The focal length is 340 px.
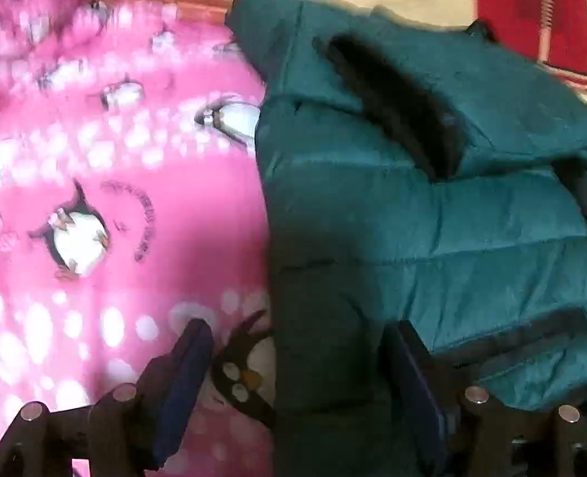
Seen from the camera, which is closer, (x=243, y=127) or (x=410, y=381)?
(x=410, y=381)

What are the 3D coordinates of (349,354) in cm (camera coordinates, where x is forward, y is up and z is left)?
(9.9, -3.5, -1.7)

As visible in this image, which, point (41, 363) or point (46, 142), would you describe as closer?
point (41, 363)

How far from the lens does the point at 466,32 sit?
0.333 metres

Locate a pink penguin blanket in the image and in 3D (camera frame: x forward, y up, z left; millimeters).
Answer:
(26, 217), at (139, 12, 141)

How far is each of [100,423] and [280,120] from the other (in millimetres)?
140

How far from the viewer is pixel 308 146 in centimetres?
14.1

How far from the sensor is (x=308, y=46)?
189mm

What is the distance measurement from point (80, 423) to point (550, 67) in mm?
627

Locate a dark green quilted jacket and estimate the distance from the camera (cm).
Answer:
[468, 239], 12.5 cm

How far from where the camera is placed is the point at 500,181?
15.2 cm

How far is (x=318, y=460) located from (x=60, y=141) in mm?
230

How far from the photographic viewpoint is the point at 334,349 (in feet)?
0.328

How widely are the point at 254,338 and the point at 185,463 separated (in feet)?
0.165

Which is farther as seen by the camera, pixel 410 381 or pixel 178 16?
pixel 178 16

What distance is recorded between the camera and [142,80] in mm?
237

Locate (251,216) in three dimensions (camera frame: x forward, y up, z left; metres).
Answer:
(0.141, 0.009, 0.018)

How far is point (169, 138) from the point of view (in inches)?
6.94

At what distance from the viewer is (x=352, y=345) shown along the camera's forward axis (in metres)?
0.101
